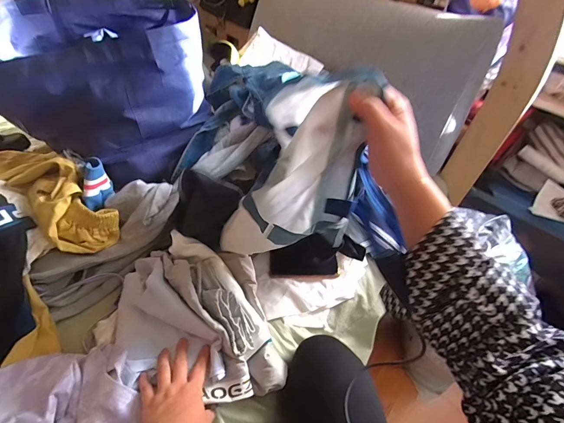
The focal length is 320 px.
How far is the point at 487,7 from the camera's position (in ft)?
2.533

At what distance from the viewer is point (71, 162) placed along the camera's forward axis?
62.3 cm

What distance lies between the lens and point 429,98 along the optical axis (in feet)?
2.524

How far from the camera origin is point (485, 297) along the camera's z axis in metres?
0.308

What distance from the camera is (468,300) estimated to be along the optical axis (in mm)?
310

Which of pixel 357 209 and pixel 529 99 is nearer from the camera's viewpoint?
pixel 357 209

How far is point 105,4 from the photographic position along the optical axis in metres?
0.715

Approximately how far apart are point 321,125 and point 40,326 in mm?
584

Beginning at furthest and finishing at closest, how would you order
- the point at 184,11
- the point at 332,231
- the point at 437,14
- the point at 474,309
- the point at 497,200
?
1. the point at 497,200
2. the point at 437,14
3. the point at 184,11
4. the point at 332,231
5. the point at 474,309

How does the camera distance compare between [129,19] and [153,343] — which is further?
[129,19]

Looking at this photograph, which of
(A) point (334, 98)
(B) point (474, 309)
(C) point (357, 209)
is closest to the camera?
(B) point (474, 309)

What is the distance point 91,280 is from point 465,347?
2.082ft

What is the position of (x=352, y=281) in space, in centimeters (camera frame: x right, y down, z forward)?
(15.5, 15.5, 69.9)

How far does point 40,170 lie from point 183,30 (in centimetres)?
40.6

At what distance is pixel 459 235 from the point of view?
1.052 feet

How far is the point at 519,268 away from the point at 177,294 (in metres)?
0.685

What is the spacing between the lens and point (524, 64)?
71.6 centimetres

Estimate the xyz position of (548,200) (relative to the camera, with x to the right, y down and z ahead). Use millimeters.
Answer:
(816, -32, 972)

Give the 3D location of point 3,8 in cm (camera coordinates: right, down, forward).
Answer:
(-57.5, -41.9, 65.6)

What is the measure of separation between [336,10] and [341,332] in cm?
88.3

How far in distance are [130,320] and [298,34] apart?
0.920 meters

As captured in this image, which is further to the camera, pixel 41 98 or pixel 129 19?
pixel 129 19

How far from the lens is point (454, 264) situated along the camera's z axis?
313 mm
